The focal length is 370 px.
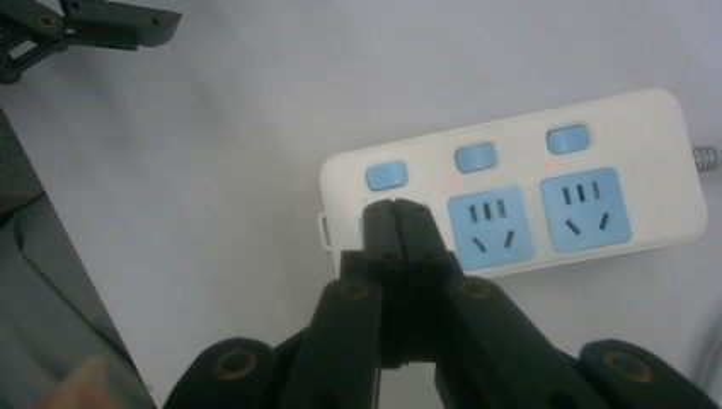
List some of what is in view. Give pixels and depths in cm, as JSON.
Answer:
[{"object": "white power strip", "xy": [647, 120], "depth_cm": 16.4}]

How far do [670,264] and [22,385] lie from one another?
404mm

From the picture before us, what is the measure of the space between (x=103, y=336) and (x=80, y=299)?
31 millimetres

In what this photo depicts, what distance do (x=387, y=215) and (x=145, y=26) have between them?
13.0 centimetres

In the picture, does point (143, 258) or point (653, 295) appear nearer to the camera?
point (653, 295)

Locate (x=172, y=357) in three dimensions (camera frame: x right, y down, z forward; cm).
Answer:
(-10.8, 8.8, 21.2)

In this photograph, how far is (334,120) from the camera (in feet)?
0.681

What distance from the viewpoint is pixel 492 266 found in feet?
0.550

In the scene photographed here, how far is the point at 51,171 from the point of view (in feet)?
0.731

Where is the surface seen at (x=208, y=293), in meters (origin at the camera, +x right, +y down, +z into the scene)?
(-0.087, 0.051, 0.211)

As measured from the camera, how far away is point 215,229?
0.695 feet

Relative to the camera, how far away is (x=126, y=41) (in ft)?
0.520

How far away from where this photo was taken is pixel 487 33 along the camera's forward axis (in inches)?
7.88

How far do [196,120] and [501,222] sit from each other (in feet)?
0.576

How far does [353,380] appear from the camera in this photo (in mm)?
51

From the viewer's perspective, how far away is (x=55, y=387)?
0.251m

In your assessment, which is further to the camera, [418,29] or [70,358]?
[70,358]

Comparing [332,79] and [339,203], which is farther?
[332,79]
